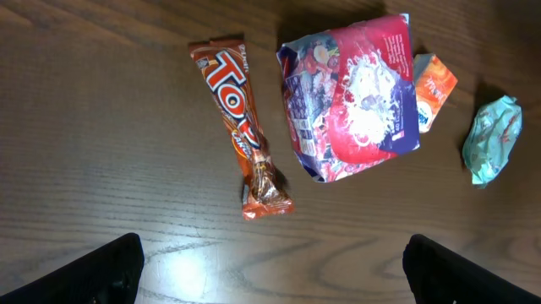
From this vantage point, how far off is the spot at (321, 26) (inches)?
11.0 in
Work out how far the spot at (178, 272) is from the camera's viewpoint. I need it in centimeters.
28.2 cm
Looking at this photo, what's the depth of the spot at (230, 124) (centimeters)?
24.6 cm
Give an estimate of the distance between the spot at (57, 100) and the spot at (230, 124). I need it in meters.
0.142 m
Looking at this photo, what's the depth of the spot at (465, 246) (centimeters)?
41.0 cm
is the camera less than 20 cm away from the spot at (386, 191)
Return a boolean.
false
